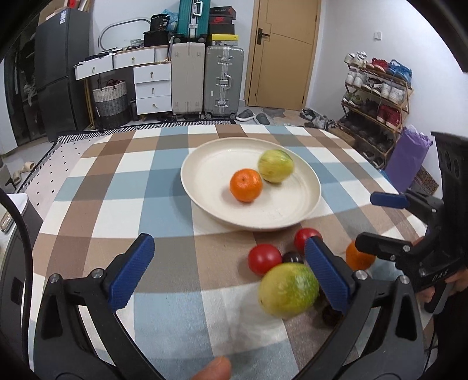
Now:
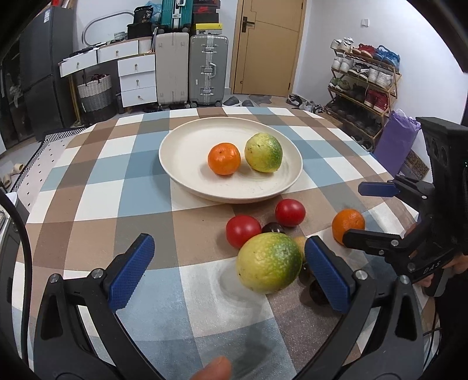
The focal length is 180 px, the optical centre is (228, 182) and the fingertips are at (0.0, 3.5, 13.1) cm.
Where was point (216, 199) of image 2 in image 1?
[238, 226]
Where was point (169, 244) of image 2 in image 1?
[192, 269]
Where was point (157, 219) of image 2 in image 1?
[178, 243]
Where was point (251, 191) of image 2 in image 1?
[272, 217]
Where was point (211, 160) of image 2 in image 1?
[233, 186]
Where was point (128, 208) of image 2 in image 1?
[148, 229]
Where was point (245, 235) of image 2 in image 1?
[266, 264]
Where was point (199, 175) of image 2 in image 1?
[221, 199]
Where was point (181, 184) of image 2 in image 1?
[203, 209]
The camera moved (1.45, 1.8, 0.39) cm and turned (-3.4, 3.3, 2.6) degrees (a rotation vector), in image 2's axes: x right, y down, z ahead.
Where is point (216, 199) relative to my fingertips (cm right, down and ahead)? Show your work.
In image 1: (238, 226)
Lens distortion: too large to triangulate
Estimated depth ≈ 17.7 cm
Right of the camera = (x - centre x) * depth / focal length = (216 - 228) * 17.7 / 180 = -1.2 cm
Down from the camera = (y - centre y) * depth / focal length = (199 - 182) * 17.7 / 180 = 1.7 cm
From the fingertips = (right, down, depth) - fingertips = (-1.2, 1.7, 17.7) - (0.0, 3.5, 13.1) = (-1.2, -1.8, 4.6) cm
Between the fingers? no
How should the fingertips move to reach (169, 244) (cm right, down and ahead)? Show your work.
In image 1: (192, 269)
Lens distortion: too large to triangulate
Estimated depth ≈ 15.8 cm
Right of the camera ≈ -5.7 cm
Down from the camera ≈ 5.8 cm
From the fingertips = (right, down, depth) - fingertips = (-5.7, 5.8, 15.8) - (0.0, 3.5, 13.1) = (-5.7, 2.3, 2.7) cm
Between the fingers? no
